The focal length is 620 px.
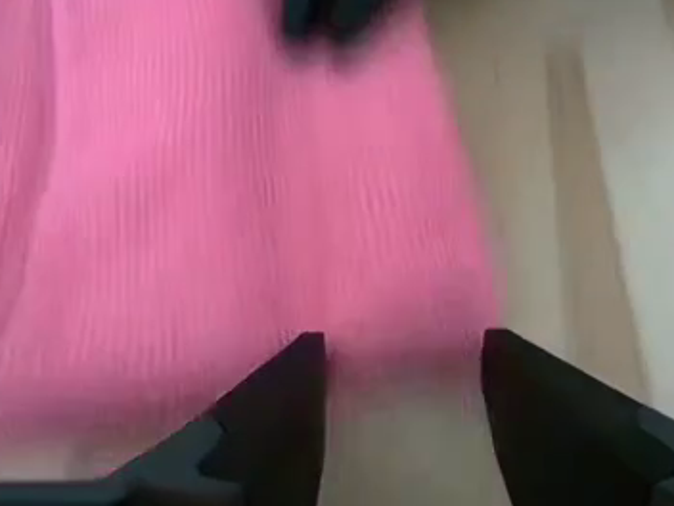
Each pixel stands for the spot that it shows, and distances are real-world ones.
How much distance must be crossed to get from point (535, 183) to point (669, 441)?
6.8cm

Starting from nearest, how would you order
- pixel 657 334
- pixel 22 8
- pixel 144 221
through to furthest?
pixel 657 334 → pixel 144 221 → pixel 22 8

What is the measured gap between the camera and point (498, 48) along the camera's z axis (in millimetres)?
143

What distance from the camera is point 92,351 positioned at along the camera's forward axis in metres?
0.123

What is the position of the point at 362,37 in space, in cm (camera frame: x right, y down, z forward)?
(0.6, -5.3, 15.1)

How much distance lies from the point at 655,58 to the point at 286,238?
9.0 centimetres

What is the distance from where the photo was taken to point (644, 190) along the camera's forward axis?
120mm

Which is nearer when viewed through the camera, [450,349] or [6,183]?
[450,349]

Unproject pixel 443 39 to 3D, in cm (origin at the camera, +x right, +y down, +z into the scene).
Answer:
(2.5, -5.1, 14.7)

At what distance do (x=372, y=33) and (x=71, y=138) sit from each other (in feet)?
0.253

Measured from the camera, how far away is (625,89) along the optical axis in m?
0.132

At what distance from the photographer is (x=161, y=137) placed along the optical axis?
0.143 metres

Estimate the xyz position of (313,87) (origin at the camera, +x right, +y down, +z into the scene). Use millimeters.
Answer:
(-6, -39, 147)

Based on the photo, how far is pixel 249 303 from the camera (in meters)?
0.123

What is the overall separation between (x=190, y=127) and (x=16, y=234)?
0.154 ft

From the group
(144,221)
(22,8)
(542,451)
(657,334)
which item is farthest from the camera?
(22,8)

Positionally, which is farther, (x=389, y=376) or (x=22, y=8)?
(x=22, y=8)

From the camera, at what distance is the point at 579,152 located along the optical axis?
0.126 metres

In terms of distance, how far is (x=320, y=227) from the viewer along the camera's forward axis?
12.9 cm

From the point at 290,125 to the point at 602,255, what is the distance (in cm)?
7.3

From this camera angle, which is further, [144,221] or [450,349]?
[144,221]

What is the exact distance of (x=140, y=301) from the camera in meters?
0.126
